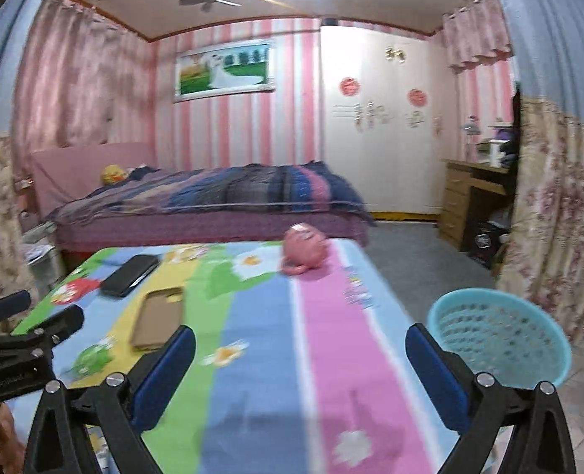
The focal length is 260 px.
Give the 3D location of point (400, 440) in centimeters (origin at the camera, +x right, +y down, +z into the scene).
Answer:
(9.6, 18.0, 16.1)

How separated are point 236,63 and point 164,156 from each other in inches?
60.75

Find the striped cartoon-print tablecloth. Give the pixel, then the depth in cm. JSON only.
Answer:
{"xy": [322, 352], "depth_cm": 28.6}

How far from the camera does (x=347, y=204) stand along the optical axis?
1.199m

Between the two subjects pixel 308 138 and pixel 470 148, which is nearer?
pixel 470 148

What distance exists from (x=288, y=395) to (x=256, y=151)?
3.115 meters

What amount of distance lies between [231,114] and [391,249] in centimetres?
244.1

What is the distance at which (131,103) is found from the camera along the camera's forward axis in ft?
8.149

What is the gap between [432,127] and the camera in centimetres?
232.7

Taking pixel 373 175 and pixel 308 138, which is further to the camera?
pixel 308 138

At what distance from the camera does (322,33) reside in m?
2.050

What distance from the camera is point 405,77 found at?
2.172 meters

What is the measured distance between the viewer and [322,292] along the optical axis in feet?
1.343

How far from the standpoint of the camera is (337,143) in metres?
2.435

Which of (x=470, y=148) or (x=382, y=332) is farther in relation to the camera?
(x=470, y=148)

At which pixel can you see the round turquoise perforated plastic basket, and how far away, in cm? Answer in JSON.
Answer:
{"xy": [503, 339], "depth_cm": 32.3}

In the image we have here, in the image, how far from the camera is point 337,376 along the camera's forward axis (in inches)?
9.68

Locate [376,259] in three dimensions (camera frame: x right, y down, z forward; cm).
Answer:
(58.8, 15.0, 171.7)

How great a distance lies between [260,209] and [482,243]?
64.23 inches
